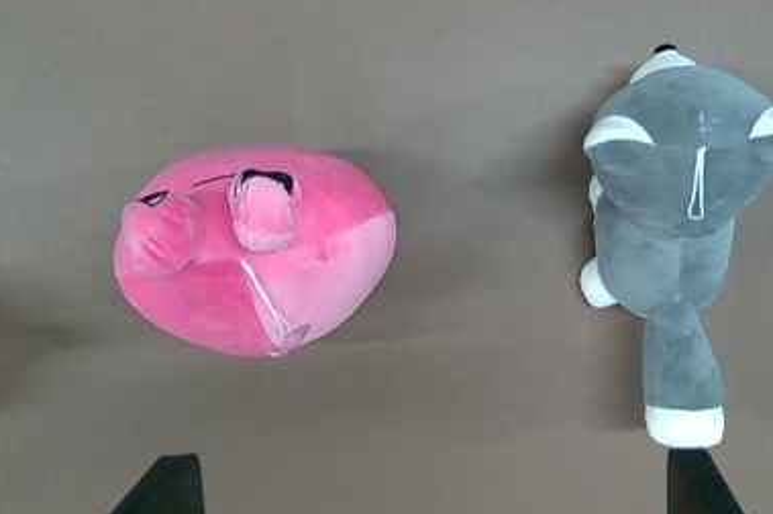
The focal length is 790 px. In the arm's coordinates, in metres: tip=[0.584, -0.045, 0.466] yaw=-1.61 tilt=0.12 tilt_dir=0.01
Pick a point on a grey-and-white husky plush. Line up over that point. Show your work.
Grey-and-white husky plush: pixel (684, 145)
Spot straight below the gripper: (473, 254)
Gap right in the image ≈ 0.131 m
Gap up in the image ≈ 0.079 m
Image right, in the arm's axes = (cos(yaw), sin(yaw)) = (cos(-1.61), sin(-1.61)) = (-0.039, -0.999)
Image up, in the arm's axes = (-sin(yaw), cos(yaw)) = (0.999, -0.039)
Move = gap right · image right + gap up · image up = 0.131 · (-0.039, -0.999) + 0.079 · (0.999, -0.039) = (0.074, -0.134) m
Target = tip + move = (0.584, -0.045) + (0.074, -0.134) = (0.658, -0.179) m
Distance to move = √(0.074² + (-0.134)²) = 0.153 m
Already lined up (within 0.02 m)? 0.153 ≥ 0.02, so no
